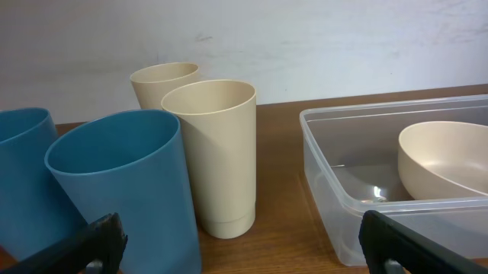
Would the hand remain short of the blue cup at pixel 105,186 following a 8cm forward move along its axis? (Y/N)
N
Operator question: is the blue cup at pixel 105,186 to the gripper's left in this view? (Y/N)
Y
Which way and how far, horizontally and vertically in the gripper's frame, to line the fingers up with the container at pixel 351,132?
right by 15.6cm, then down by 8.1cm
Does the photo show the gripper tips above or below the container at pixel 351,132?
below
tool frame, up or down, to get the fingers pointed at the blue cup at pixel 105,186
down
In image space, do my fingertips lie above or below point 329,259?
above
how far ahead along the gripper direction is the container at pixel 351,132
25.8cm
